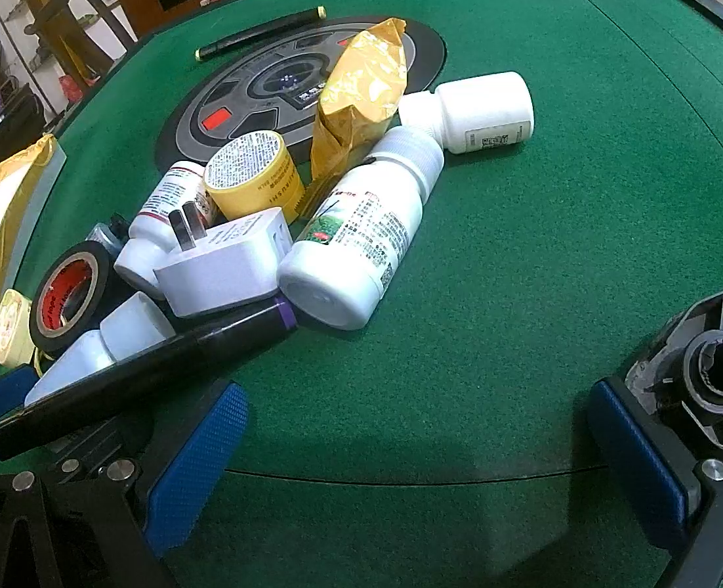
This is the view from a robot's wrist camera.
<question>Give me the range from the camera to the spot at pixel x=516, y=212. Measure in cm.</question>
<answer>Its depth is about 14.6 cm.</answer>
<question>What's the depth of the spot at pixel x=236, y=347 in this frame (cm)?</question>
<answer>Close to 12.7 cm.</answer>
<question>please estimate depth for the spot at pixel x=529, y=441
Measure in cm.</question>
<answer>10.4 cm.</answer>
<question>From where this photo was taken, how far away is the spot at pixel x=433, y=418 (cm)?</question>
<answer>The depth is 11.6 cm.</answer>
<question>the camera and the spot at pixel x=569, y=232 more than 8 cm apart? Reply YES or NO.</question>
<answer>YES</answer>
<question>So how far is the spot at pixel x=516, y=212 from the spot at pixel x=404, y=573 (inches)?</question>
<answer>They're about 5.2 in apart.</answer>
